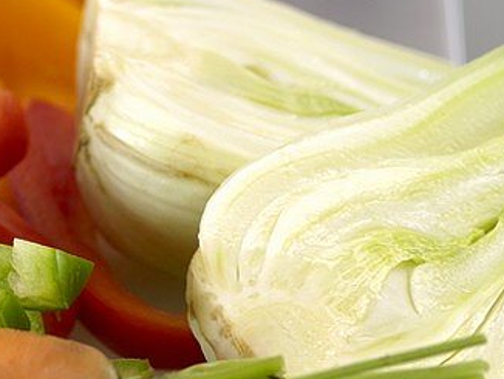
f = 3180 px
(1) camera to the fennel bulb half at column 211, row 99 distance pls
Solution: 26.7 in.
